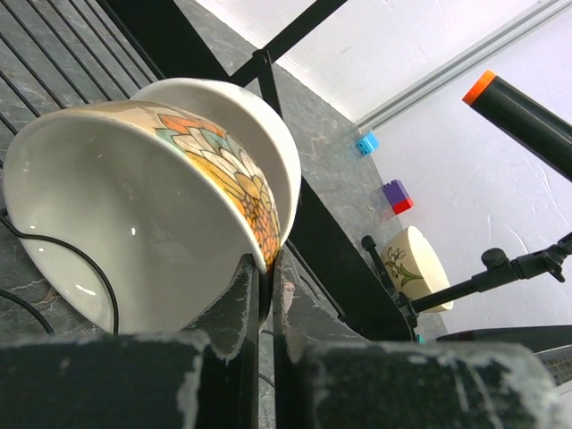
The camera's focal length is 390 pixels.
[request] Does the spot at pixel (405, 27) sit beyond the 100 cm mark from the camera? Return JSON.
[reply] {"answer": false}
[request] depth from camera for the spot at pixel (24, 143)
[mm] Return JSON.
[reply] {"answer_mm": 131}
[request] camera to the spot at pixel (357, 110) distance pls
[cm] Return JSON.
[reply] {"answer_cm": 82.1}
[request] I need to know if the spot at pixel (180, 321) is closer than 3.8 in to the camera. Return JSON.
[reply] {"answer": false}
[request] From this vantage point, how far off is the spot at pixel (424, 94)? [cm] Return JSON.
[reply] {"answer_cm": 79.0}
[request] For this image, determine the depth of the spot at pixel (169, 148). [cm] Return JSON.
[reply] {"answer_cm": 11.1}
